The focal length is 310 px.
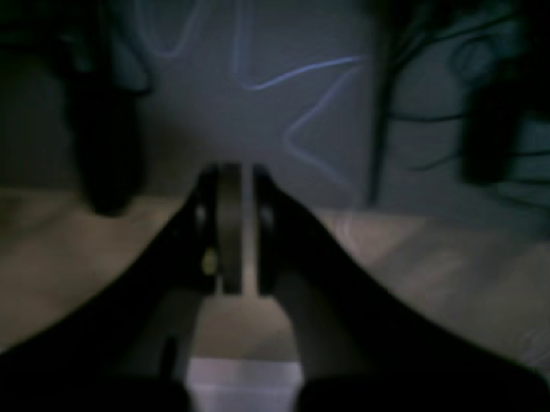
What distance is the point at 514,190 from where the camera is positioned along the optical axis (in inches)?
8.49

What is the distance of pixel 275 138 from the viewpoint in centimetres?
18.4

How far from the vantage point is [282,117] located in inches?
7.04

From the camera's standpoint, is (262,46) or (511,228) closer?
(262,46)

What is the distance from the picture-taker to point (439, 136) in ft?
0.633

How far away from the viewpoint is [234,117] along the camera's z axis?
17.6cm

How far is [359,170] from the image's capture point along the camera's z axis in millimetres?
197

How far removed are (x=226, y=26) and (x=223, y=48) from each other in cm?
1.0

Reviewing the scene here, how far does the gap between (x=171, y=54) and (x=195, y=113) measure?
0.032 m

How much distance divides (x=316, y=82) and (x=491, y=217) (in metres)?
0.151

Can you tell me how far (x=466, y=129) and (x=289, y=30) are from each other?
117 mm

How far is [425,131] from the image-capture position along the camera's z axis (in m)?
0.191

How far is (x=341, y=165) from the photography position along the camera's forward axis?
19.5 cm

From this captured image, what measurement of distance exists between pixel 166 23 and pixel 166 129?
53 mm

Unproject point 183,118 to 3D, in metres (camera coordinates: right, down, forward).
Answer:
(-0.052, -0.050, 0.174)

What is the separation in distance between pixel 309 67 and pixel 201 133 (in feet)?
0.224

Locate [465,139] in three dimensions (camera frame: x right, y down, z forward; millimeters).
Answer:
(110, -39, 196)

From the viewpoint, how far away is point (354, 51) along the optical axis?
0.168 m

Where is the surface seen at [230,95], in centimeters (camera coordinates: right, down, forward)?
(-2.5, -6.1, 17.1)
